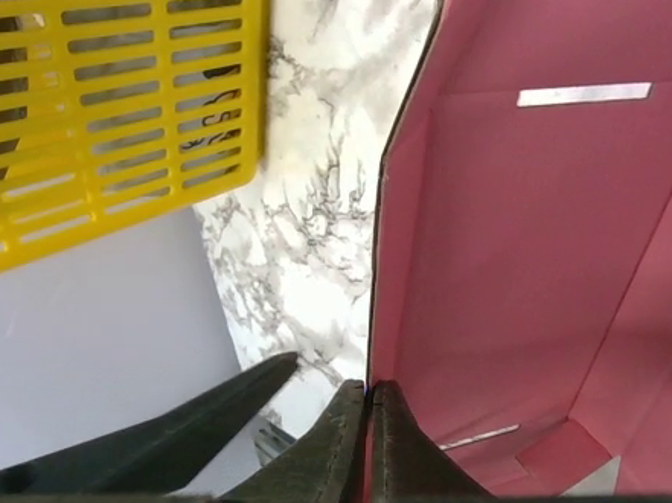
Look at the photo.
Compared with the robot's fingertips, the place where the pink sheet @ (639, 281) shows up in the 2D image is higher.
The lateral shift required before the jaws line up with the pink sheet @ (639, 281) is 7.8 cm to the right.
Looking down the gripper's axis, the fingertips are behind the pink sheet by 3.9 cm.
